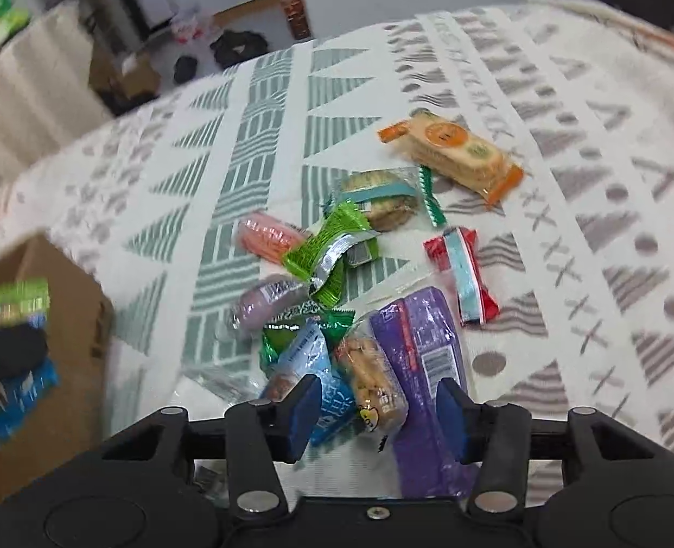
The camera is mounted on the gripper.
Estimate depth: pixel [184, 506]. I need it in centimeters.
Around 5 cm.

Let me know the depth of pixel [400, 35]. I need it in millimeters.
Around 431 mm.

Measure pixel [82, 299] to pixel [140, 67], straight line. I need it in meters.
Around 1.91 m.

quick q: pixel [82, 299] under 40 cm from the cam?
Yes.

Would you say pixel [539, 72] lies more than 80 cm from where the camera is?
No.

